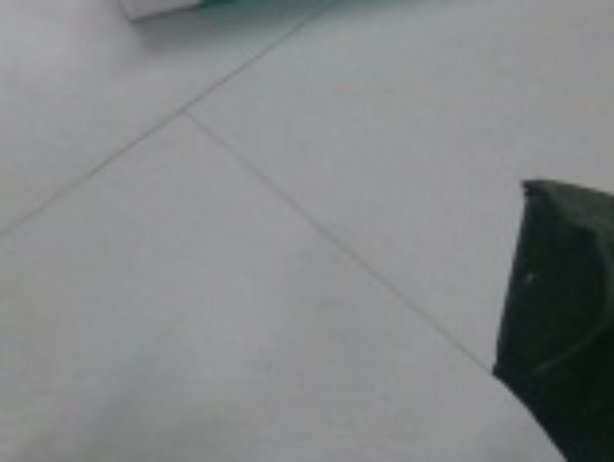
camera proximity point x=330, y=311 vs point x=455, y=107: point x=330, y=311
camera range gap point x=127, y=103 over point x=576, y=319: 0.066 m
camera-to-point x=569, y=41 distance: 0.190 m
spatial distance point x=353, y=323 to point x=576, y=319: 0.052 m
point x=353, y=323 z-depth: 0.147 m
